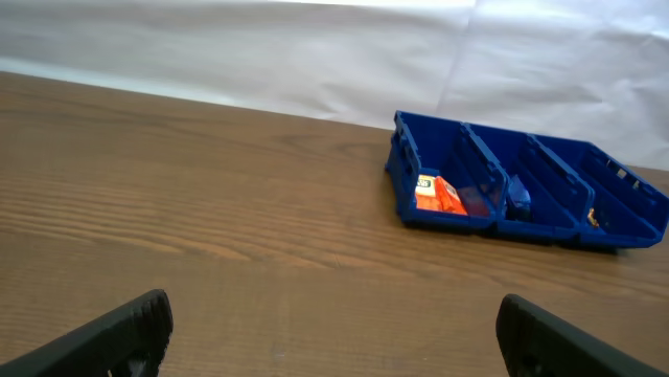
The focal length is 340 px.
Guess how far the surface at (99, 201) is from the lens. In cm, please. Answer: 34.6
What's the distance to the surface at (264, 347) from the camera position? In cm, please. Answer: 24.9
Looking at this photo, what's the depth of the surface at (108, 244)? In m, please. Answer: 0.301
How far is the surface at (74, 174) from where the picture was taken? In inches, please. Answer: 14.7
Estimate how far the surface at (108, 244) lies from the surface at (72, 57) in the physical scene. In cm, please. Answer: 42.6
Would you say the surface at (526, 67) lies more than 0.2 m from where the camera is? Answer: Yes
